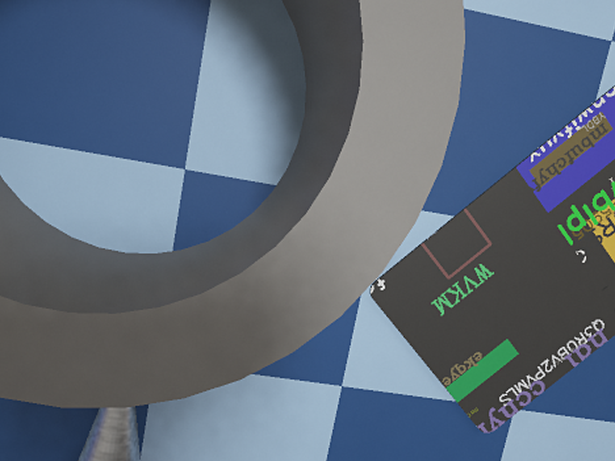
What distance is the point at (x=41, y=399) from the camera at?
3 inches
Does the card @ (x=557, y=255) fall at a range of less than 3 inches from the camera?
Nope
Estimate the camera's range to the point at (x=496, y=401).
6 inches
